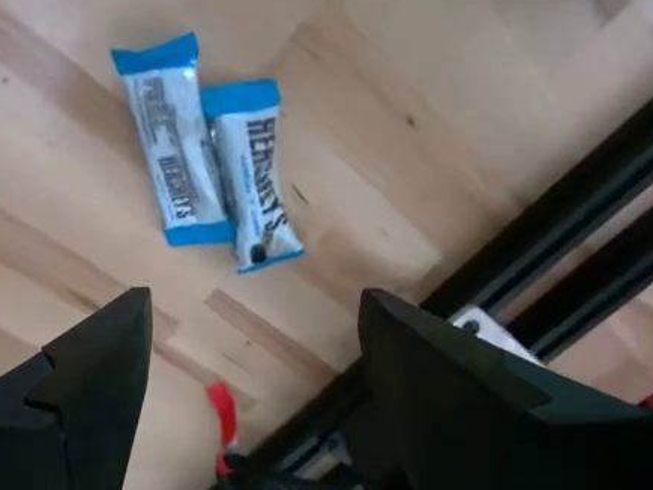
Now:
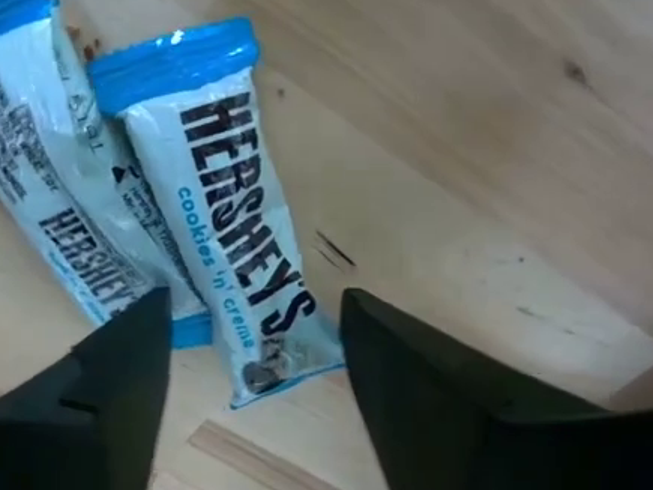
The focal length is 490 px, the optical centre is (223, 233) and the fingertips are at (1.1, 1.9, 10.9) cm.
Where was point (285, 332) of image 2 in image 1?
[273, 231]
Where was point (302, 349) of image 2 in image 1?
[279, 241]
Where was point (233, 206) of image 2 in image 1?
[262, 167]
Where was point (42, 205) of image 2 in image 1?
[164, 150]
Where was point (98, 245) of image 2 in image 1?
[183, 176]
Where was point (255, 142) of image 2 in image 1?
[274, 140]
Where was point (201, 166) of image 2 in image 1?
[253, 147]
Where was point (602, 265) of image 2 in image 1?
[419, 212]
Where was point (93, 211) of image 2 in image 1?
[189, 159]
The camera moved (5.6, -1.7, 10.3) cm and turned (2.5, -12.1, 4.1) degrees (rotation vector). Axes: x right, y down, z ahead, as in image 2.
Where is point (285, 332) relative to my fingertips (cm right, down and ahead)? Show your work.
Match in image 1: (273, 231)
Lens distortion: small
With the camera's turn undone = (273, 231) rotated by (-2.5, 12.1, -4.1) degrees = (382, 245)
Parallax in x = 382 − 285 = 97 px
Pixels from centre = 382 − 223 = 159 px
Depth = (focal length × move right − pixels from centre × move ahead) ÷ parallax = (490 × 5.6 − 159 × 10.3) ÷ 97 = (2744 − 1637.7) ÷ 97 = 1106.3 ÷ 97 = 11.4 cm
Right of the camera = (x − centre x) × depth ÷ focal length = (285 − 223) × 11.4 ÷ 490 = 1.4 cm
Down from the camera = (y − centre y) × depth ÷ focal length = (332 − 233) × 11.4 ÷ 490 = 2.3 cm
Offset = (right, down, depth) − fingertips = (1.4, 2.3, 11.4) − (1.1, 1.9, 10.9) = (0.3, 0.4, 0.5) cm
If I closed now, would that point be between the fingertips? yes
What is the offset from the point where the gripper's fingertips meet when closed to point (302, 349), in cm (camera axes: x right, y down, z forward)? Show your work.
Match in image 1: (279, 241)
Lens distortion: small
With the camera's turn undone = (279, 241) rotated by (-2.5, 12.1, -4.1) degrees = (389, 255)
Parallax in y = 255 − 349 = -94 px
Pixels from centre = 255 − 233 = 22 px
Depth = (focal length × move down − pixels from centre × move ahead) ÷ parallax = (490 × (-1.7) − 22 × 10.3) ÷ (-94) = (-833 − 226.6) ÷ (-94) = -1059.6 ÷ (-94) = 11.3 cm
Right of the camera = (x − centre x) × depth ÷ focal length = (302 − 223) × 11.3 ÷ 490 = 1.8 cm
Down from the camera = (y − centre y) × depth ÷ focal length = (349 − 233) × 11.3 ÷ 490 = 2.7 cm
Offset = (right, down, depth) − fingertips = (1.8, 2.7, 11.3) − (1.1, 1.9, 10.9) = (0.7, 0.8, 0.4) cm
If I closed now, would that point be between the fingertips? yes
